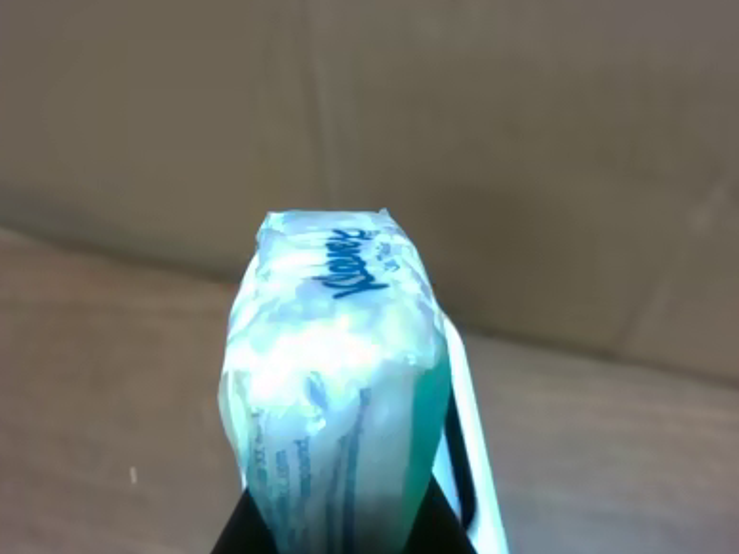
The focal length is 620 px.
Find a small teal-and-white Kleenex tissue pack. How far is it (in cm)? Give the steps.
Position in the image: (336, 385)
Edge pixels: (221, 406), (444, 406)
Size in pixels = 444 - 221 = 223 px
Physical size ≈ 2.5 cm
Depth = focal length · physical size / size in pixels = 620 · 2.5 / 223 = 7.0 cm
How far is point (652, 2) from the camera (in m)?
0.17
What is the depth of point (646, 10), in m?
0.17
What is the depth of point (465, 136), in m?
0.23
